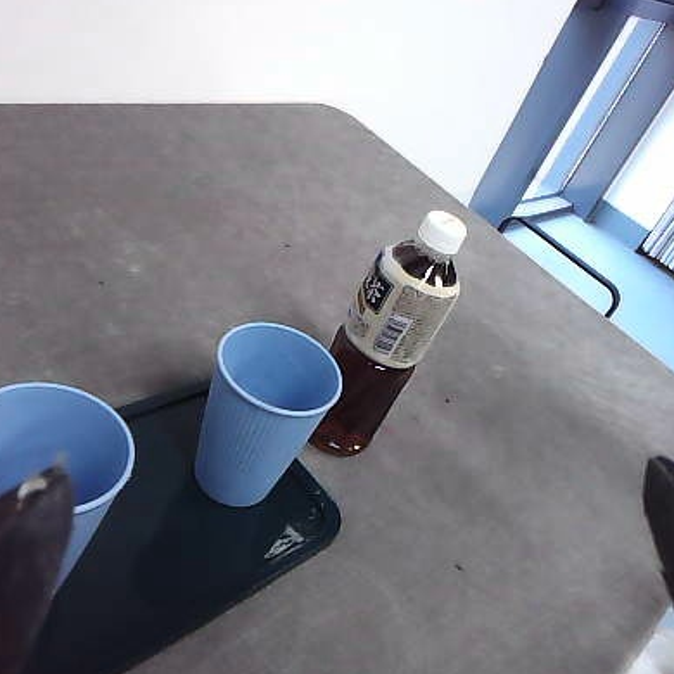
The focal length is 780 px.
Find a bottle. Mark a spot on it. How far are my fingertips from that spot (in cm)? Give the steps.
Where the fingertips would meet: pixel (366, 485), depth: about 12.3 cm
Bottle: pixel (400, 311), depth: about 53.7 cm
Ahead = object depth - fingertip depth = 53.7 - 12.3 = 41.4 cm
Right of the fingertips: about 2.6 cm
Down from the fingertips: about -1.9 cm
Distance = sqrt(ahead^2 + right^2 + down^2) = sqrt(41.4^2 + 2.6^2 + (-1.9)^2) = 41.5 cm
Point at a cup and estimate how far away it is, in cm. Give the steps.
Location: (275, 377)
Edges: (251, 503), (287, 327)
Apparent span = sqrt((287 - 251)^2 + (503 - 327)^2) = 180 px
Physical span: about 12.4 cm
Depth = focal length * physical span / apparent span = 780 * 12.4 / 180 = 53.7 cm
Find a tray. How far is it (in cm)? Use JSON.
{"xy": [171, 559], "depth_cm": 49.0}
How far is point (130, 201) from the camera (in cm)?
79.4
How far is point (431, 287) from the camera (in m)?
0.53
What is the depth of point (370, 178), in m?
1.08
